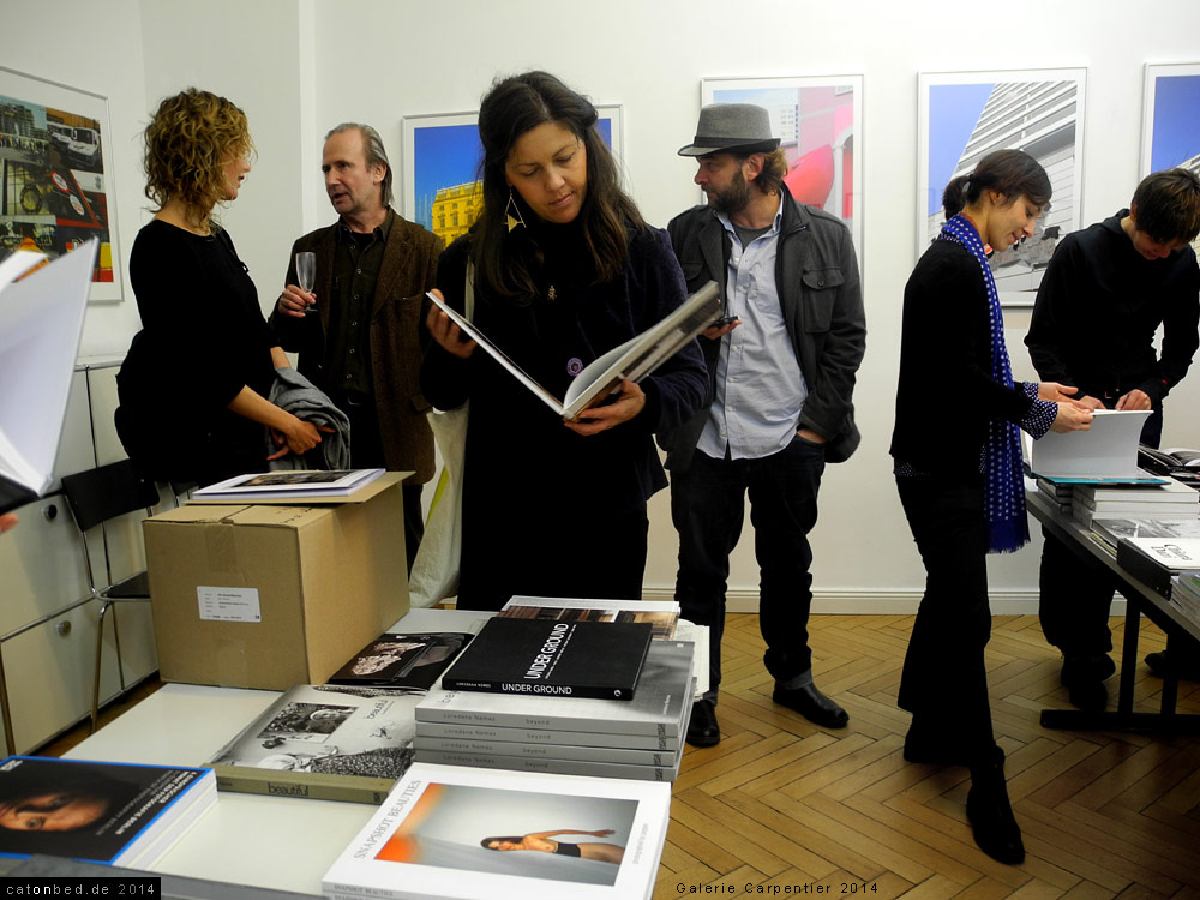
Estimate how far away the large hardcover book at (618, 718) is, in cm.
115.8
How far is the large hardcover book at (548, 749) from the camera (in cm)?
115.2
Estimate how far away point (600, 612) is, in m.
1.520
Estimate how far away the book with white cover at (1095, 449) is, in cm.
236.3
